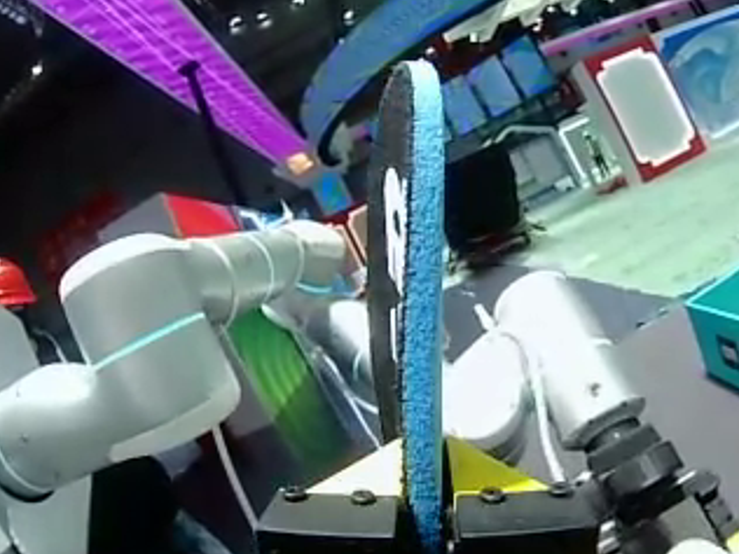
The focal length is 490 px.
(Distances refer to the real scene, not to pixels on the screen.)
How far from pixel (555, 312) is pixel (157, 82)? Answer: about 8.25 m
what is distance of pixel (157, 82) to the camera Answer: about 7.15 m
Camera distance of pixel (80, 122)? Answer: about 6.65 m
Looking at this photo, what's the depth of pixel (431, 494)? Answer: about 0.09 m
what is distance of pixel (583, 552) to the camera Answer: about 0.07 m
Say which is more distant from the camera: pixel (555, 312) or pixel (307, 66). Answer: pixel (307, 66)
